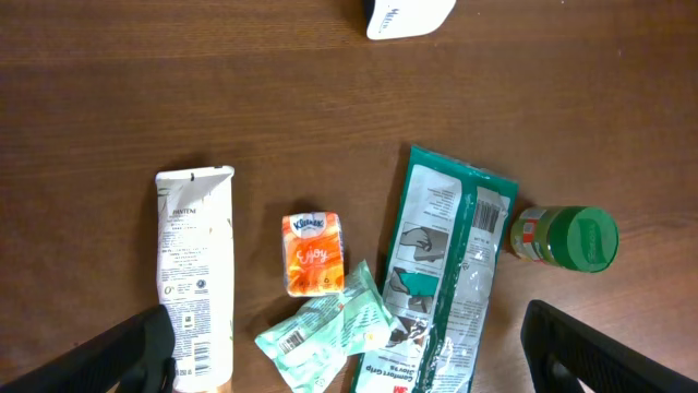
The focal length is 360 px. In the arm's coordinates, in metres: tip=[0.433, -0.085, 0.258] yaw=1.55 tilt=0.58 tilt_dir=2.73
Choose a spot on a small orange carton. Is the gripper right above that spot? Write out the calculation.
Small orange carton: pixel (313, 251)
Going straight down, the gripper lands at: (284, 251)
Gap right in the image ≈ 0.027 m
Gap up in the image ≈ 0.000 m
Image right, in the arm's axes = (cos(yaw), sin(yaw)) = (cos(1.55), sin(1.55)) = (0.021, 1.000)
Image up, in the arm's axes = (-sin(yaw), cos(yaw)) = (-1.000, 0.021)
Move = gap right × image right + gap up × image up = 0.027 × (0.021, 1.000) + 0.000 × (-1.000, 0.021) = (0.001, 0.027) m
Target = tip + move = (0.433, -0.085) + (0.001, 0.027) = (0.434, -0.058) m
Distance to move = √(0.001² + 0.027²) = 0.027 m
Lined up (within 0.02 m)? 0.027 ≥ 0.02, so no
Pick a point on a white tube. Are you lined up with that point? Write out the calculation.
White tube: pixel (194, 190)
Going straight down, the gripper lands at: (284, 251)
Gap right in the image ≈ -0.079 m
Gap up in the image ≈ 0.053 m
Image right, in the arm's axes = (cos(yaw), sin(yaw)) = (cos(1.55), sin(1.55)) = (0.021, 1.000)
Image up, in the arm's axes = (-sin(yaw), cos(yaw)) = (-1.000, 0.021)
Move = gap right × image right + gap up × image up = -0.079 × (0.021, 1.000) + 0.053 × (-1.000, 0.021) = (-0.055, -0.078) m
Target = tip + move = (0.433, -0.085) + (-0.055, -0.078) = (0.378, -0.163) m
Distance to move = √((-0.055)² + (-0.078)²) = 0.095 m
Lined up (within 0.02 m)? 0.095 ≥ 0.02, so no
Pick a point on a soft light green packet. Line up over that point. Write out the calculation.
Soft light green packet: pixel (340, 326)
Going straight down, the gripper lands at: (284, 251)
Gap right in the image ≈ 0.053 m
Gap up in the image ≈ -0.071 m
Image right, in the arm's axes = (cos(yaw), sin(yaw)) = (cos(1.55), sin(1.55)) = (0.021, 1.000)
Image up, in the arm's axes = (-sin(yaw), cos(yaw)) = (-1.000, 0.021)
Move = gap right × image right + gap up × image up = 0.053 × (0.021, 1.000) + (-0.071) × (-1.000, 0.021) = (0.072, 0.052) m
Target = tip + move = (0.433, -0.085) + (0.072, 0.052) = (0.505, -0.033) m
Distance to move = √(0.072² + 0.052²) = 0.089 m
Lined up before moving (within 0.02 m)? 0.089 ≥ 0.02, so no
